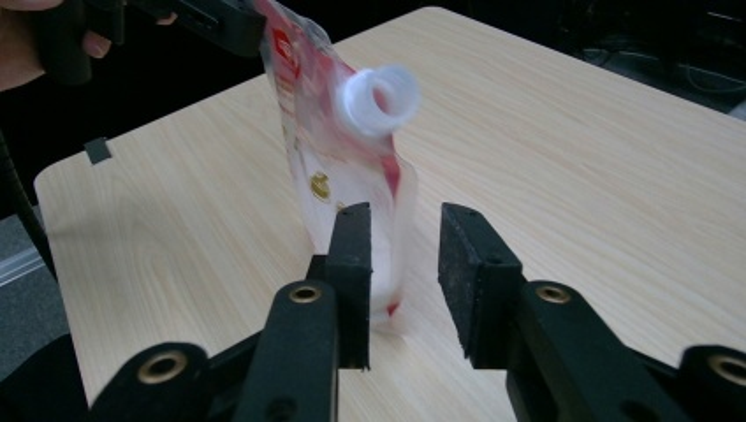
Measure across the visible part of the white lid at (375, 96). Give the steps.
True size ≈ 2.0 cm
Endpoints: (358, 71), (396, 127)
Size in pixels = √((396 − 358)² + (127 − 71)²) = 68 px
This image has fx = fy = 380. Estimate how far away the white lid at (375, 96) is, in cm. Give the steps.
Distance = focal length × true size ÷ size in pixels = 380 × 2.0 ÷ 68 = 11.2 cm
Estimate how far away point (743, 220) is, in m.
0.30
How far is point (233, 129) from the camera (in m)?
0.43
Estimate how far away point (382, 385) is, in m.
0.24
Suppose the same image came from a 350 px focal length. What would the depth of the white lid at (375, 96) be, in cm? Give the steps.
Distance = focal length × true size ÷ size in pixels = 350 × 2.0 ÷ 68 = 10.3 cm
